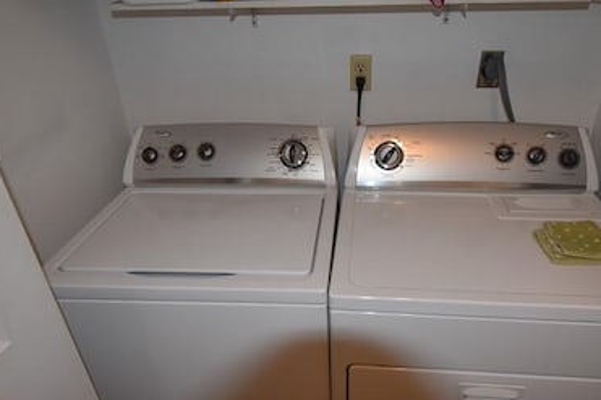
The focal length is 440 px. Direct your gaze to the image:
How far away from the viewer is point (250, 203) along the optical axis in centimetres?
128

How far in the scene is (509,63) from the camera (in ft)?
4.62

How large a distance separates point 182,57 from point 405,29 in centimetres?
73

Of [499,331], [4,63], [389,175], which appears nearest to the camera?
[499,331]

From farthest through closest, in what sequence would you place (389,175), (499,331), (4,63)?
(389,175), (4,63), (499,331)

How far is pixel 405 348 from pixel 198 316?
1.52 ft

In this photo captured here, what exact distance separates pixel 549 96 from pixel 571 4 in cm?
28

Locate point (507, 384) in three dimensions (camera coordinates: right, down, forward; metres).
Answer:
(0.47, 0.42, 0.95)

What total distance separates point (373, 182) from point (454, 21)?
0.56 metres

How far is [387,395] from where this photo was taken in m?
1.01

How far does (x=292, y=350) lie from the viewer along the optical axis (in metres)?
1.00

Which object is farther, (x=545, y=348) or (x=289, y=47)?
(x=289, y=47)

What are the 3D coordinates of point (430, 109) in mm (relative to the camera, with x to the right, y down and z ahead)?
(447, -306, 1509)

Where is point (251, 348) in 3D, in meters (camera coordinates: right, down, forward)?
(-0.11, 0.34, 1.01)

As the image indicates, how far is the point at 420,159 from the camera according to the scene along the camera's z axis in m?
1.31

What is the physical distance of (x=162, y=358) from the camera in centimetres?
105

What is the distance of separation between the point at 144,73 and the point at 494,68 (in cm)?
116

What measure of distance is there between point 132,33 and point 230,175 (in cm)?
59

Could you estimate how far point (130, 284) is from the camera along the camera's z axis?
3.24 feet

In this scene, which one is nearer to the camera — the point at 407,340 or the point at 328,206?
the point at 407,340

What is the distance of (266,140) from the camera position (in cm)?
139

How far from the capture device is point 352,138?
5.15ft
